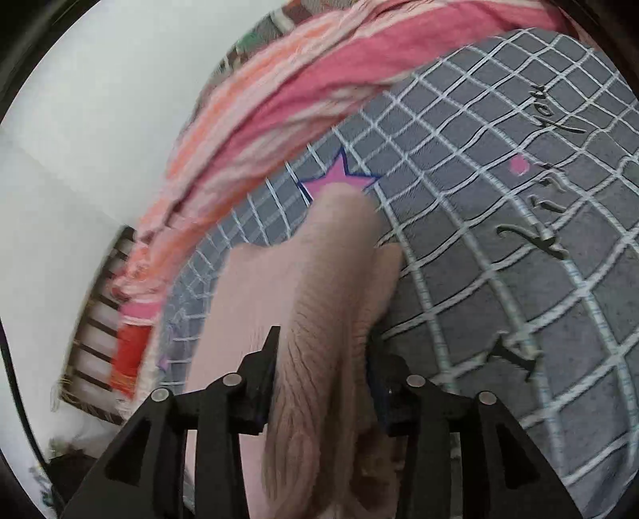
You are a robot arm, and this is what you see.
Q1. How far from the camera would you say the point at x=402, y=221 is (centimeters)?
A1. 18.5 centimeters

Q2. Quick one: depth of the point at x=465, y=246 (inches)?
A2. 5.2 inches

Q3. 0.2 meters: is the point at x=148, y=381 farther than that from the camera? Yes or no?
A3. yes

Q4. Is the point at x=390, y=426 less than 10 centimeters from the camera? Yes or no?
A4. yes

